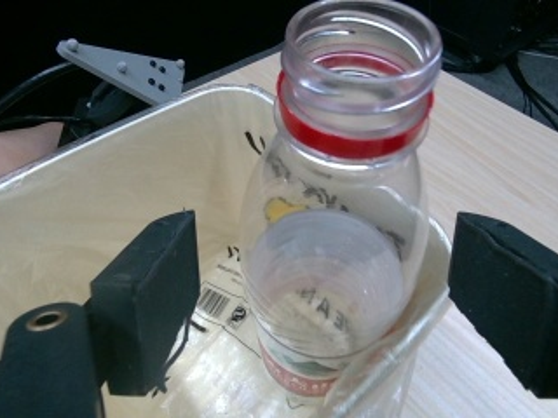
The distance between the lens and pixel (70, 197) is 7.4 in.
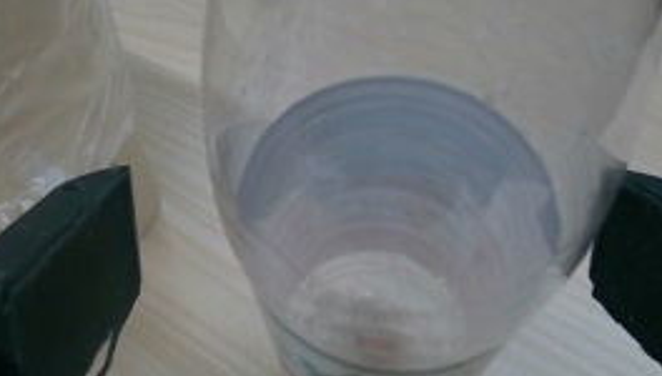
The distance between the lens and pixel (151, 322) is 8.7 in.
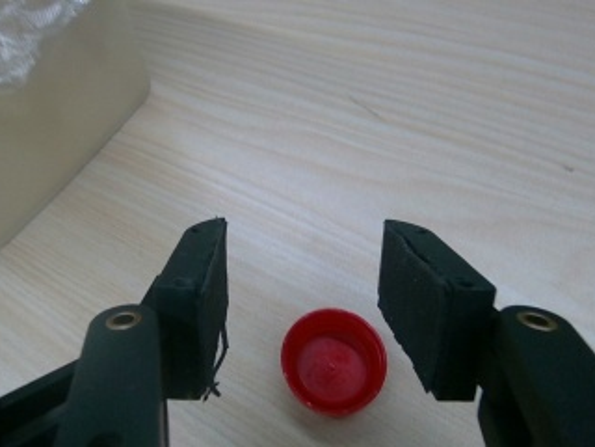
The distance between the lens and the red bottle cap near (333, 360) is 5.4 in.
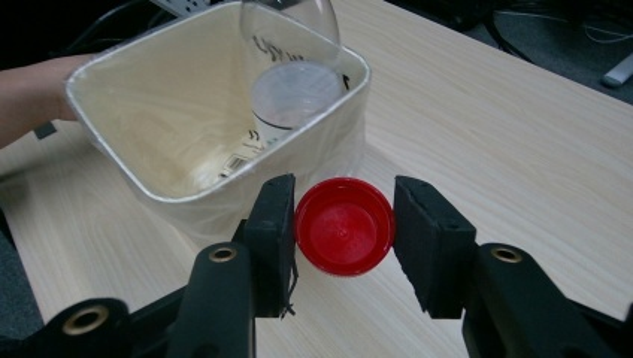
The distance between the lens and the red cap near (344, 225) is 3.8 in.
